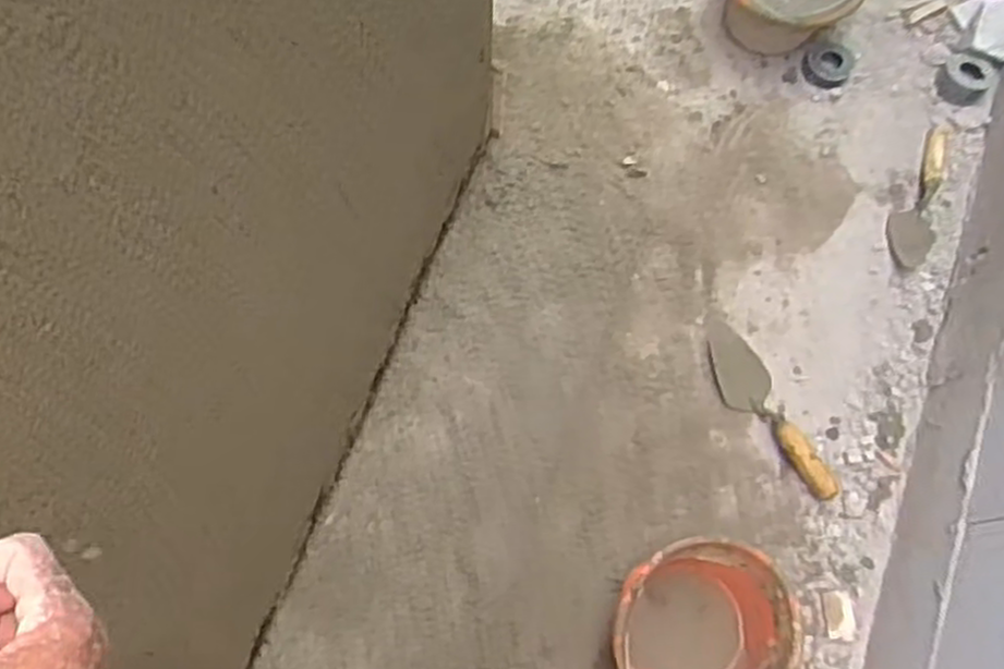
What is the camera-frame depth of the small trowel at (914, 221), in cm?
144.7
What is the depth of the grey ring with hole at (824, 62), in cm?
156.2
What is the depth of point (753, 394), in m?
1.31
